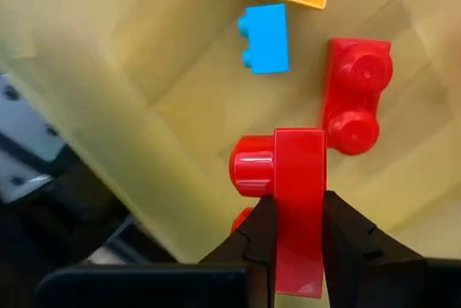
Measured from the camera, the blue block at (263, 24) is 13.7 centimeters away.
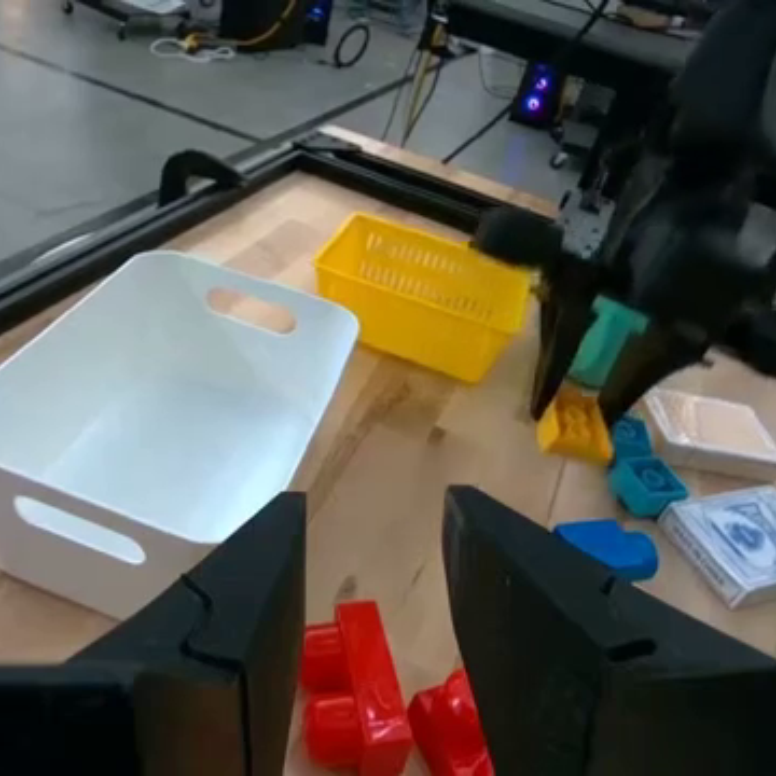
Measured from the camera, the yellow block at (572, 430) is 39.0 centimeters away.
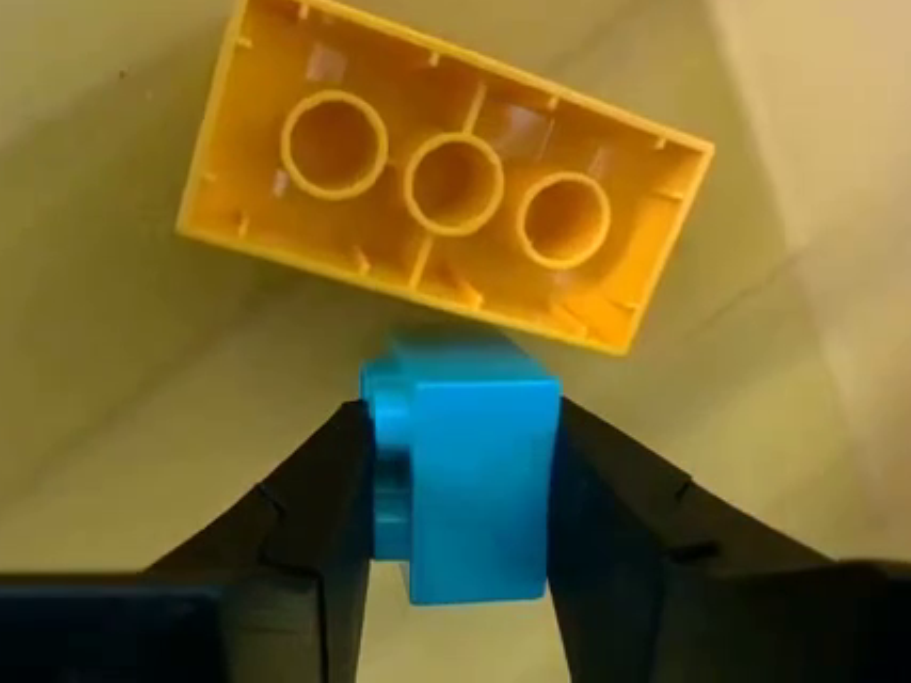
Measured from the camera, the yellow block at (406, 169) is 8.6 centimeters away.
